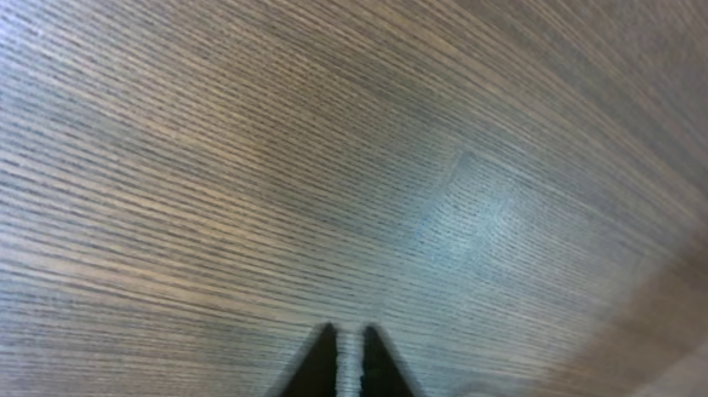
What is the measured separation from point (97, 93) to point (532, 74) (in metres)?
0.16

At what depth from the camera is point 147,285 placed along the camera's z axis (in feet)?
0.44

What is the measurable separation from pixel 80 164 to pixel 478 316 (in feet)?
0.61

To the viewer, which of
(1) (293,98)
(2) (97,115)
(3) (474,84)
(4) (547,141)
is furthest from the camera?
(4) (547,141)

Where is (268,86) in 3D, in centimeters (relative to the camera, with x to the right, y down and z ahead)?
(-2.8, -3.7, 12.9)

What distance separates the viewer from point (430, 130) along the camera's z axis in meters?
0.16

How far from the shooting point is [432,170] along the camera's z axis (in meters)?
0.16

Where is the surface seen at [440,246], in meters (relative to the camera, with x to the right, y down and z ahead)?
(0.039, 0.022, 0.179)

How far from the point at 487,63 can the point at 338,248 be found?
0.10m

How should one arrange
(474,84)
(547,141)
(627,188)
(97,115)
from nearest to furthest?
1. (97,115)
2. (474,84)
3. (547,141)
4. (627,188)

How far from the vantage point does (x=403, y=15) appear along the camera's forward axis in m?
0.14

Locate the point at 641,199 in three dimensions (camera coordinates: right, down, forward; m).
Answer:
(0.169, 0.000, 0.228)

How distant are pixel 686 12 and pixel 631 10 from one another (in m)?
0.04

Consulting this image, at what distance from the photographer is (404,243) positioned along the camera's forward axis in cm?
17.1

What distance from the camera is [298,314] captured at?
0.16 m

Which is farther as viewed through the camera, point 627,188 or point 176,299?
point 627,188

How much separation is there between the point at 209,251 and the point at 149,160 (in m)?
0.04

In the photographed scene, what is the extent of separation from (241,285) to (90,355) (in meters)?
0.06

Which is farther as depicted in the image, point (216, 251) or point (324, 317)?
point (324, 317)

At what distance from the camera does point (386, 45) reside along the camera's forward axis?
140mm

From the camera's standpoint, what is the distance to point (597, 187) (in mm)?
209

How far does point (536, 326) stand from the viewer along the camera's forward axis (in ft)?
0.74

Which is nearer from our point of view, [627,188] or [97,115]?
[97,115]
